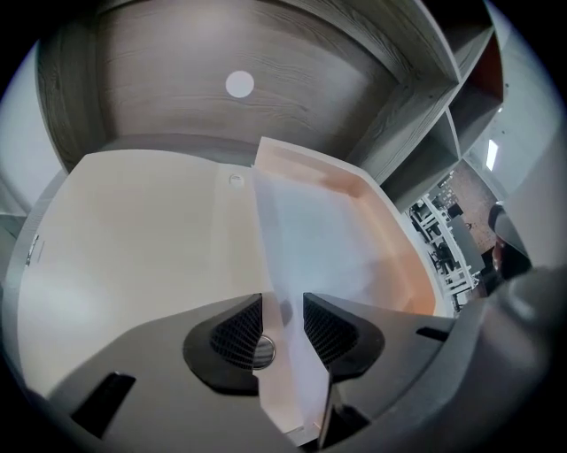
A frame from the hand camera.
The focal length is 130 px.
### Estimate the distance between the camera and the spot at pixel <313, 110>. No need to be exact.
The spot at pixel <313, 110> sits 22 cm from the camera.

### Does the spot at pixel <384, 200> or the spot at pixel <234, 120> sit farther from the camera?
Of the pair the spot at pixel <384, 200> and the spot at pixel <234, 120>, the one farther out is the spot at pixel <234, 120>.

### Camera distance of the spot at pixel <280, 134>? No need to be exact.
The spot at pixel <280, 134> appears at a camera distance of 25 cm.

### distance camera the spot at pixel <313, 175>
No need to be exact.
From where the picture was taken, the spot at pixel <313, 175> is about 17 cm away.

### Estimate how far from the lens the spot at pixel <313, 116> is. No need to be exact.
The distance from the camera to the spot at pixel <313, 116> is 23 cm.

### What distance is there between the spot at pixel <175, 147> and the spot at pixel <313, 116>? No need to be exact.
The 3D distance between the spot at pixel <175, 147> and the spot at pixel <313, 116> comes to 29 cm.

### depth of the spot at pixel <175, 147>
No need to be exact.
The spot at pixel <175, 147> sits 21 cm from the camera.

